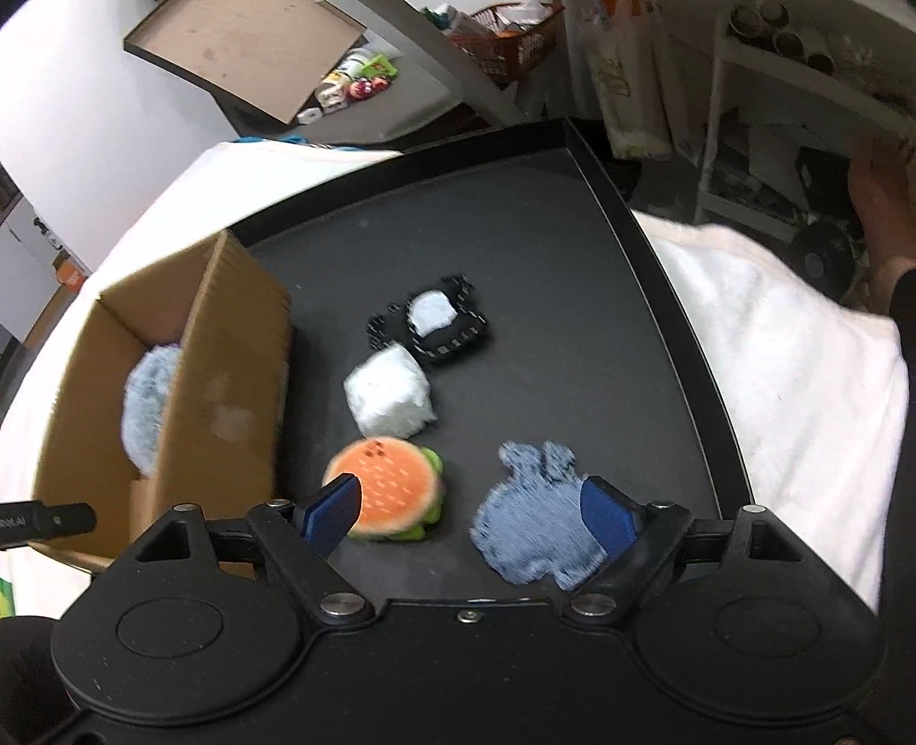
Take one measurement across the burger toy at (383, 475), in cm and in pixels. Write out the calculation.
True size ≈ 4.8 cm
Edges: (383, 436), (383, 540)
Size in pixels = 540 - 436 = 104 px
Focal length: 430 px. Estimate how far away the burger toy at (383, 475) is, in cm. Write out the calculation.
Distance = focal length × true size / size in pixels = 430 × 4.8 / 104 = 19.8 cm
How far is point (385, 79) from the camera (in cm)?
60.5
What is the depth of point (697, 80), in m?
0.39
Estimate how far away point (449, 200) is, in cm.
31.0
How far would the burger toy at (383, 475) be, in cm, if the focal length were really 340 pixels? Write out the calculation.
Distance = focal length × true size / size in pixels = 340 × 4.8 / 104 = 15.7 cm
